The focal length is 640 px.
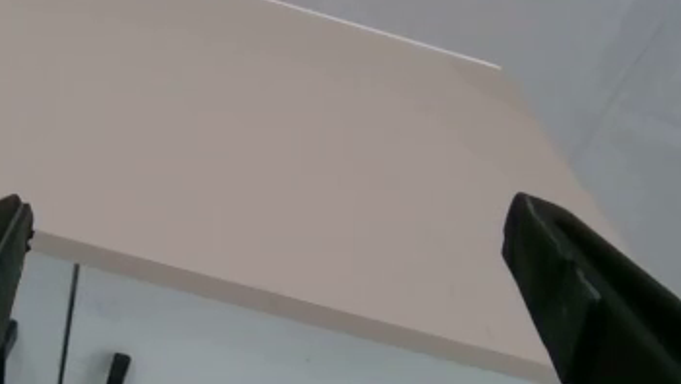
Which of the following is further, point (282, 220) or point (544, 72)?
point (544, 72)

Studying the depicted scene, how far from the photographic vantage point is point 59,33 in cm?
47.9

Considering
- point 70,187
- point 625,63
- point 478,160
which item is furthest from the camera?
point 625,63

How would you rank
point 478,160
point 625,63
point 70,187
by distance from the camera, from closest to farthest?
point 70,187, point 478,160, point 625,63

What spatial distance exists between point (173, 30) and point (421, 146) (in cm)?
23.5

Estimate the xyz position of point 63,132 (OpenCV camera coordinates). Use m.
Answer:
(-0.180, -0.039, 0.389)

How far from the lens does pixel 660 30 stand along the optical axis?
3.172ft

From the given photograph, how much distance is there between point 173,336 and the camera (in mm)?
444

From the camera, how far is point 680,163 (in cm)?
111.0

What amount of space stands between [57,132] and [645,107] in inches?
35.75

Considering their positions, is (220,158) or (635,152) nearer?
(220,158)

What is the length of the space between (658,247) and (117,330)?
3.492 ft

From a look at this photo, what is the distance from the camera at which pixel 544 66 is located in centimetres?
98.8

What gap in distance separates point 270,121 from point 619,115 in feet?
2.40

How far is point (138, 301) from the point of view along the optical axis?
41.9cm

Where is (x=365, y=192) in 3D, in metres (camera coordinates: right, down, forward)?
(0.015, 0.002, 0.455)

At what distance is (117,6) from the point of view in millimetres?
545

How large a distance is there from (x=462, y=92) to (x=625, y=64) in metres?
0.46

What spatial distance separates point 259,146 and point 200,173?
0.196ft

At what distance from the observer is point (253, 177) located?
16.59 inches

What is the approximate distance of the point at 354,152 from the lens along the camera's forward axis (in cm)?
49.0

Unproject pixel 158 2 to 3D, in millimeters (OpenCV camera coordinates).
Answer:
(-170, -176, 576)
